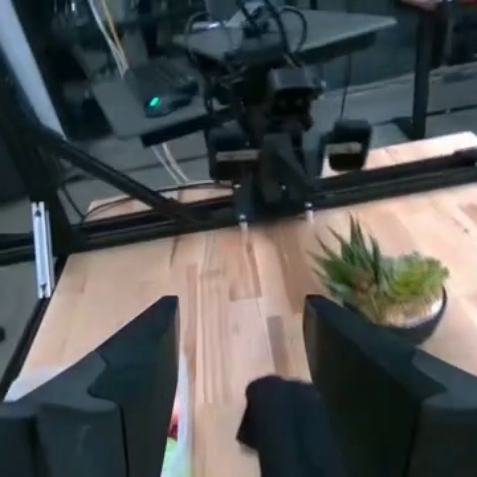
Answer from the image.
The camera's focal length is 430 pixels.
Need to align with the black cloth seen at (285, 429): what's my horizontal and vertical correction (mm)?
right by 59 mm, then down by 238 mm
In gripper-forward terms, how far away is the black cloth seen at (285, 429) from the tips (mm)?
202 mm
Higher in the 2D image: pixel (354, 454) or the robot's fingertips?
the robot's fingertips
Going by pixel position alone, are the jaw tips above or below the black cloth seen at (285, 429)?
above
